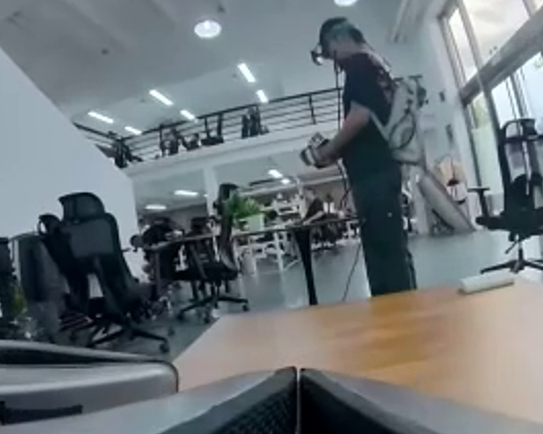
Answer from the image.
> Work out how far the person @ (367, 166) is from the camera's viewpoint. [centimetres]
134.4 centimetres
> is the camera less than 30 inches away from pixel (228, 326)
No
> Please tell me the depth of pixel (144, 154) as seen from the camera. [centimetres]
695.3 centimetres
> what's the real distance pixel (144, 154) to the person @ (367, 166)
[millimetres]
6676 millimetres
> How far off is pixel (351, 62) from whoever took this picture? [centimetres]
135.6 centimetres
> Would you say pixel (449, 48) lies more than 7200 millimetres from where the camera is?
No
